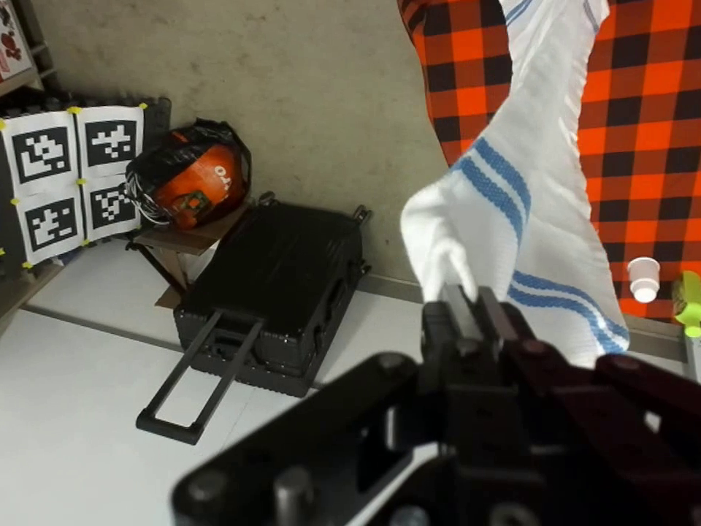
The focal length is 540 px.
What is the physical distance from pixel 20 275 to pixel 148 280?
0.49 m

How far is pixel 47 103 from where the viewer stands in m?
1.86

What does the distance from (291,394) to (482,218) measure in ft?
5.08

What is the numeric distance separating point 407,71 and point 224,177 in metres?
0.74

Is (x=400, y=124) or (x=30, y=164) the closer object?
(x=400, y=124)

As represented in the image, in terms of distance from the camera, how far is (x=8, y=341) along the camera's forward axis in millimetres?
1971

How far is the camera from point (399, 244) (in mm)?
1958

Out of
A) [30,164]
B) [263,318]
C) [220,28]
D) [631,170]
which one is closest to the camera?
[631,170]

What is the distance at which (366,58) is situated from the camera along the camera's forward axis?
1.58m

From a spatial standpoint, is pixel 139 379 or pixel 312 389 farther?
pixel 139 379

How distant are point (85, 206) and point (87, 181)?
0.11 m

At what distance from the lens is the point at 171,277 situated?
208.8 cm

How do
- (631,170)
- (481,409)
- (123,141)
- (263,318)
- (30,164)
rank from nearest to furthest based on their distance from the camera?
(481,409) < (631,170) < (263,318) < (30,164) < (123,141)

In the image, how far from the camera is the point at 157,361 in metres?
1.83

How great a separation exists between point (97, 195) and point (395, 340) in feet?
4.14

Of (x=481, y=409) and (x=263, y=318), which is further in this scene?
(x=263, y=318)

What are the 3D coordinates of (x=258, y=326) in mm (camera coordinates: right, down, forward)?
(-259, 182, 1528)

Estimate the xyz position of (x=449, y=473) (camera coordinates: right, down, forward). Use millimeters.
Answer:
(16, 35, 88)

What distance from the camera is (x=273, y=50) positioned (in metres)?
1.67

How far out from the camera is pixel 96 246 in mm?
2357

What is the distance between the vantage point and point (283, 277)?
1687 mm

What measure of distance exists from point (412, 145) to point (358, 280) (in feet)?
1.84

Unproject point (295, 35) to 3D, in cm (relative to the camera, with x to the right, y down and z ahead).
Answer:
(-16.5, -68.3, 161.7)
